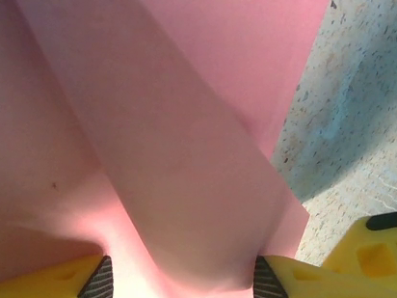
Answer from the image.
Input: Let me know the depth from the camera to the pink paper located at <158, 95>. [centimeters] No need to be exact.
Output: About 7 centimeters
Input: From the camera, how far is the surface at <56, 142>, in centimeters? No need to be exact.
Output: About 6 centimeters
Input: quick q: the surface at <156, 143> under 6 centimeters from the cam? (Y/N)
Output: N
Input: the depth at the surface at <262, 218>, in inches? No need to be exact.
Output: About 4 inches
